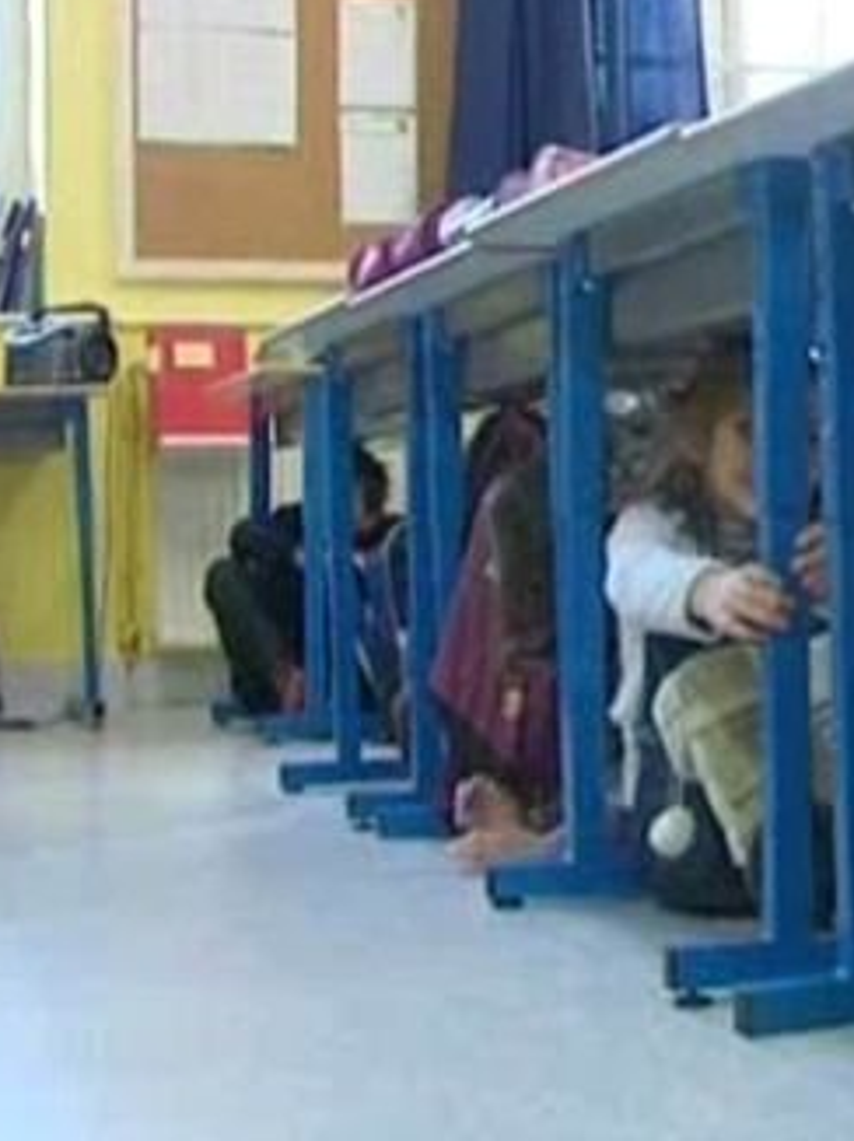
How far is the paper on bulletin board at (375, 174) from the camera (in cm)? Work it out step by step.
Opposite edges: (379, 109), (379, 226)
Physical size: about 26.5 cm
Apparent size = 226 - 109 = 117 px
Focal length: about 2370 px
Distance from the camera = focal length * physical size / apparent size = 2370 * 26.5 / 117 = 536.8 cm
